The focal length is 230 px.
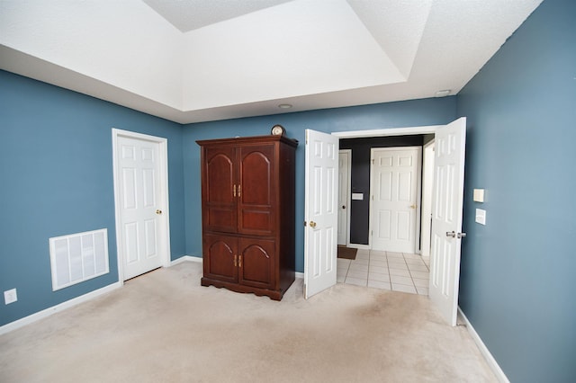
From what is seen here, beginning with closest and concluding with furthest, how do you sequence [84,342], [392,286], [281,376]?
[281,376], [84,342], [392,286]

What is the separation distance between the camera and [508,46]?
5.29 ft

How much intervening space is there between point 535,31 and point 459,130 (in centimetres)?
86

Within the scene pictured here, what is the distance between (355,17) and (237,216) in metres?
2.40

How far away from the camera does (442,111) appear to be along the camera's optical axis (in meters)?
2.75

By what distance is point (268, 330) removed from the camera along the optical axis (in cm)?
218

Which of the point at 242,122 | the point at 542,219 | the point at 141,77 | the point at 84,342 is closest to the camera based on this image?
the point at 542,219

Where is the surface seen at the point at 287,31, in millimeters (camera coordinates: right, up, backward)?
(-4, 1545, -2209)

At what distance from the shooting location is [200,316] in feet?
7.88

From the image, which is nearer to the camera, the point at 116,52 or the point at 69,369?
the point at 69,369

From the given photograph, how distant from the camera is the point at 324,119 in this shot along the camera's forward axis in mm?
3227

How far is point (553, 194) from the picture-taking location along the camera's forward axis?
1.20 meters

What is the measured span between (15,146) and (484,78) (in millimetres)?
4301

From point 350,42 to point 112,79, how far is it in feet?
7.87

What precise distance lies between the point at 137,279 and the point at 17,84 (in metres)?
2.58

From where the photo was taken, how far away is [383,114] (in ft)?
9.71

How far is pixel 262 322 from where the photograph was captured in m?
2.31

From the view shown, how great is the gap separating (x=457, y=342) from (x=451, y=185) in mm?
1414

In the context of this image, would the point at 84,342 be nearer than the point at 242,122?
Yes

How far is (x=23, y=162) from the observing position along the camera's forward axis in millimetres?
2199

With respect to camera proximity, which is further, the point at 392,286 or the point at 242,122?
the point at 242,122

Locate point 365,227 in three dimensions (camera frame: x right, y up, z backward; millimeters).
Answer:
(1627, -743, -4773)

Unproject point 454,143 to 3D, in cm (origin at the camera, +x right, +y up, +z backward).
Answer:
(162, 47, -223)
